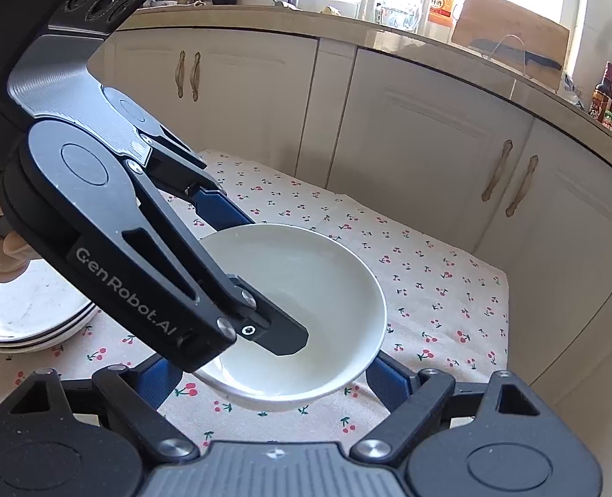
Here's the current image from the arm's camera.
3D dist the surface at (253,322) to the surface at (217,1): 141.9 cm.
estimated depth of the surface at (533,289): 63.8 cm.
the bowl @ (323,289) distance to camera: 17.9 cm.
d(the surface at (533,289), the bowl @ (323,289)): 69.2 cm.
